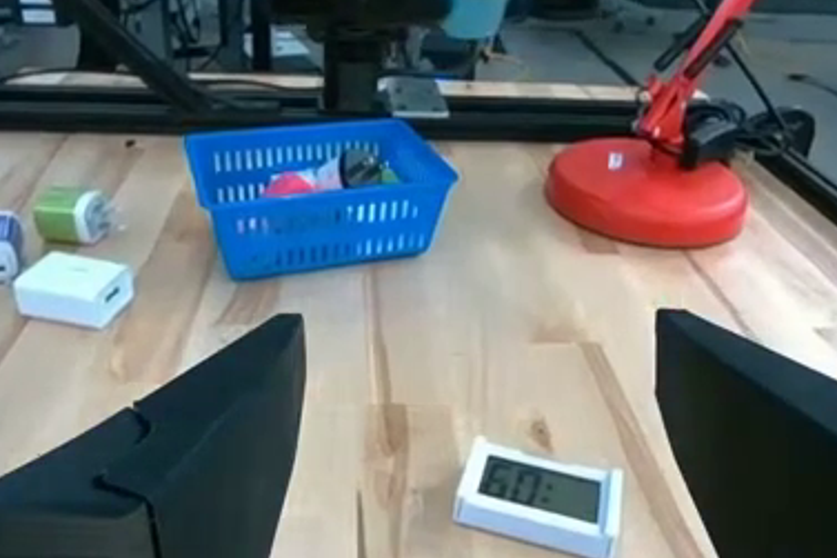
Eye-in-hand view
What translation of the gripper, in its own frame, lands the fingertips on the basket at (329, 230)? 0.067 m to the left, then 0.096 m down, then 0.303 m forward
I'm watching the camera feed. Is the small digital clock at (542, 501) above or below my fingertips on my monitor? below
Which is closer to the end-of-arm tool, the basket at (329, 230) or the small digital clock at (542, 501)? small digital clock
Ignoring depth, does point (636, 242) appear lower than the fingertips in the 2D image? no
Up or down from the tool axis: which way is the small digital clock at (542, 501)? down
